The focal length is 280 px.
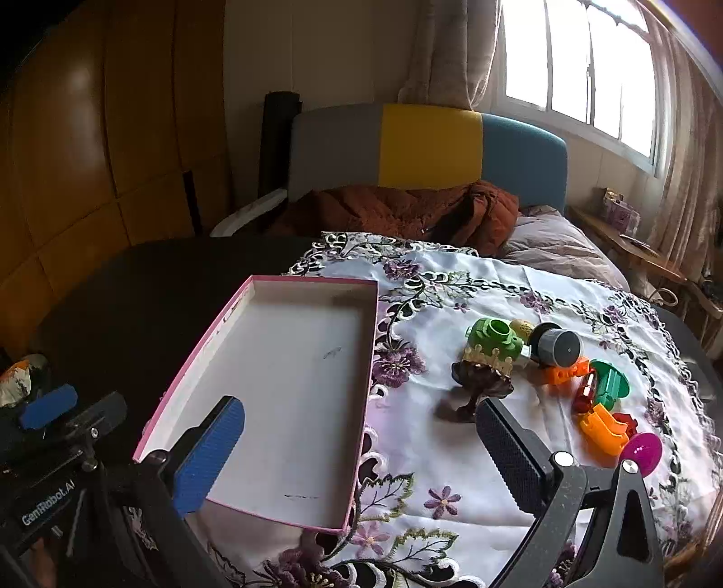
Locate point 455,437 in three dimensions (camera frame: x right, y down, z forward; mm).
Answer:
(86, 108, 223)

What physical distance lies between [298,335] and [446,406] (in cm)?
18.6

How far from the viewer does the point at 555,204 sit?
82.0cm

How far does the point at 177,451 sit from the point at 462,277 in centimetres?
45.4

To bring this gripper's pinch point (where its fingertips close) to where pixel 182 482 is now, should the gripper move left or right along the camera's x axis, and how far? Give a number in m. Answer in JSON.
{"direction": "left", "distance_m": 0.052}

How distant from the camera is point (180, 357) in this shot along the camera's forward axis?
11.72 inches

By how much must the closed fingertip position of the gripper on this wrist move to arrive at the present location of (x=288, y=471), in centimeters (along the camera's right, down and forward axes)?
(-5.9, 9.0, 6.8)

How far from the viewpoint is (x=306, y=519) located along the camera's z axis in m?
0.17

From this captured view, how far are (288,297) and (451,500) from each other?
321 mm

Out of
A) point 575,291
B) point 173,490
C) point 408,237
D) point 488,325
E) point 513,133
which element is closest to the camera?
point 173,490

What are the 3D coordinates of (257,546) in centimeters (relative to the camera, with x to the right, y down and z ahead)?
(-7.8, 17.4, 14.7)

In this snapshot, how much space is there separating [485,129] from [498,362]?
3.201ft

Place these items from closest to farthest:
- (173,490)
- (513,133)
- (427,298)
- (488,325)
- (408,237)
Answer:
1. (173,490)
2. (488,325)
3. (427,298)
4. (408,237)
5. (513,133)

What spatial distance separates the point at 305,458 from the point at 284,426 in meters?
0.04

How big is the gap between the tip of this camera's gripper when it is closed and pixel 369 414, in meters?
0.13

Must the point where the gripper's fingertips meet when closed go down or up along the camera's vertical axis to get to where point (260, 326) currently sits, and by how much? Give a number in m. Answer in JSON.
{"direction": "up", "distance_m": 0.024}

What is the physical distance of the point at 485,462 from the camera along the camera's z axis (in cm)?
19.9

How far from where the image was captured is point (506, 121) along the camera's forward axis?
0.75 m

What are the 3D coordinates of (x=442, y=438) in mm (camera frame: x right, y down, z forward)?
(73, 107, 222)

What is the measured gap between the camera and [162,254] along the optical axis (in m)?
0.56

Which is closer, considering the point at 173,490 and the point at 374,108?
the point at 173,490

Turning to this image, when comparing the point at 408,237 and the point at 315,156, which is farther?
the point at 315,156

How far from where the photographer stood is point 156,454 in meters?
0.06

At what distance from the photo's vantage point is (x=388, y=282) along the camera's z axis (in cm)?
42.7

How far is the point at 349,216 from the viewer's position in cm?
75.6

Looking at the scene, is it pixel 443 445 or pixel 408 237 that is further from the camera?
pixel 408 237

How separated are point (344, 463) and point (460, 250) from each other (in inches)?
19.62
